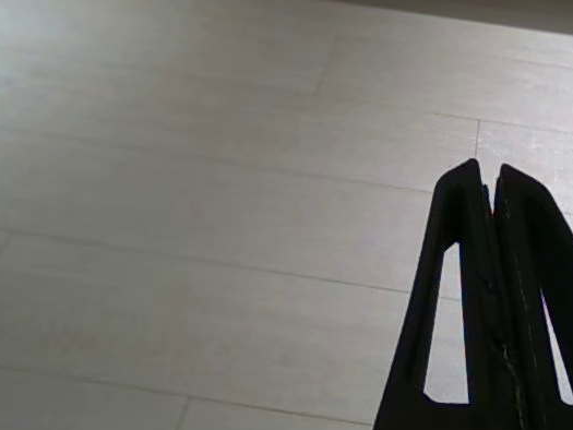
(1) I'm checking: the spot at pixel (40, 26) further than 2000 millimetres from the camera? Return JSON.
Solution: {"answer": false}
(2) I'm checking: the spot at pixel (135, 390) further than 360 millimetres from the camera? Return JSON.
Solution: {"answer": true}
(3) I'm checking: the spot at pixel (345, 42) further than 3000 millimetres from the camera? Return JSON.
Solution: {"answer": false}
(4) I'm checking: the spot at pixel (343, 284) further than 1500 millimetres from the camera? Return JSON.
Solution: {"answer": false}
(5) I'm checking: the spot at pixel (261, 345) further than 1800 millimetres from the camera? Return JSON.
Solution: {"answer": false}
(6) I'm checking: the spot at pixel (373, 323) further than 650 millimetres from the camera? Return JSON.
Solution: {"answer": true}
